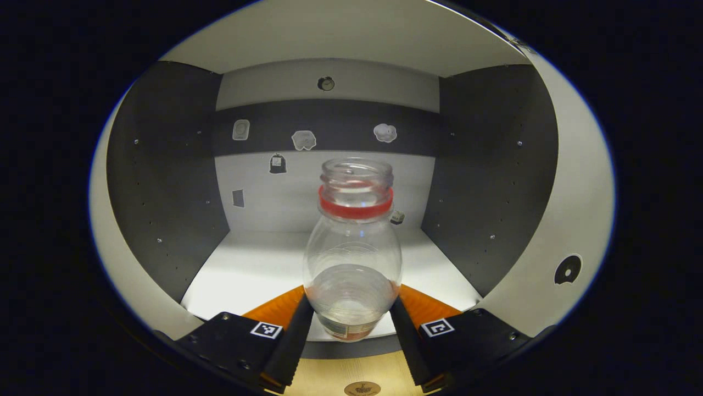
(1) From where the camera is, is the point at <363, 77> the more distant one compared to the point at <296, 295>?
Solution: Yes
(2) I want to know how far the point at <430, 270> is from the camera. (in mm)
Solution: 289 mm
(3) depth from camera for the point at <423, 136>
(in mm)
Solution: 340 mm
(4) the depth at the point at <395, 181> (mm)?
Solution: 380 mm
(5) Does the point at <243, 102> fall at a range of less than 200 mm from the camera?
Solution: No
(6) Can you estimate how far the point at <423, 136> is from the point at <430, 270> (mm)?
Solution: 318 mm
